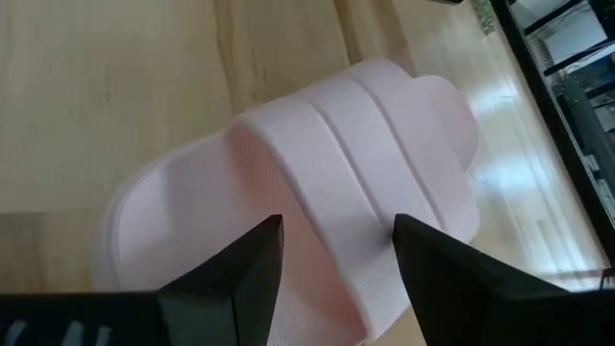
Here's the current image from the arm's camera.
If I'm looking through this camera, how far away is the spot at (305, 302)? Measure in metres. Around 0.115 m.
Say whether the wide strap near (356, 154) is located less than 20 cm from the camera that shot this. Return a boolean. True
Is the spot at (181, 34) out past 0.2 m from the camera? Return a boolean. False
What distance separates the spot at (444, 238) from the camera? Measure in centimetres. Around 8.4 cm.
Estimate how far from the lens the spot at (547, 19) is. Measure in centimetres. Around 292.4 cm.
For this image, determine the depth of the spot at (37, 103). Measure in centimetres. Around 10.7 cm.
